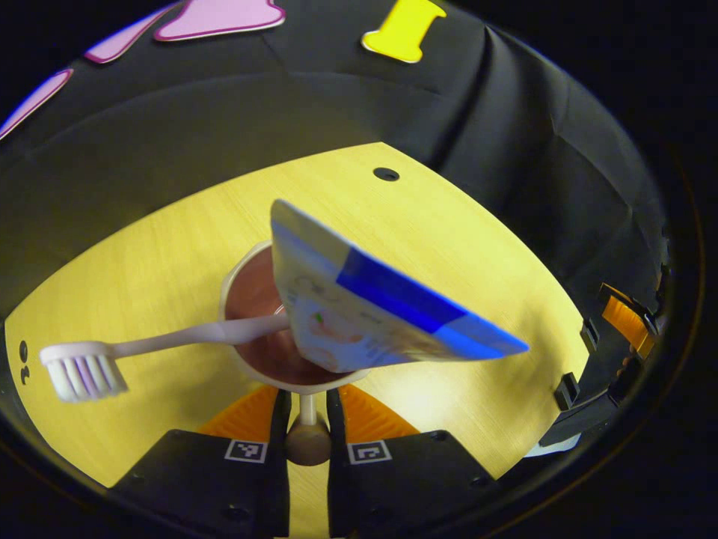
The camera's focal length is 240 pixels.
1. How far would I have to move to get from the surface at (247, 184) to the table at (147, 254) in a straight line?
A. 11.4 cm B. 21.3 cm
B
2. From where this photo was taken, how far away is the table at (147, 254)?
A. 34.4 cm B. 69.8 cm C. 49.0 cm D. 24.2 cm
D
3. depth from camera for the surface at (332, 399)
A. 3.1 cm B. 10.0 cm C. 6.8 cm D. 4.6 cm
B
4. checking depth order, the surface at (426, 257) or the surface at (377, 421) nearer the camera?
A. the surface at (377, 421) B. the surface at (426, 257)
A
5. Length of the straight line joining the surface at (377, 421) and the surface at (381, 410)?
1.0 cm
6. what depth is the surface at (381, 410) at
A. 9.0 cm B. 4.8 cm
A
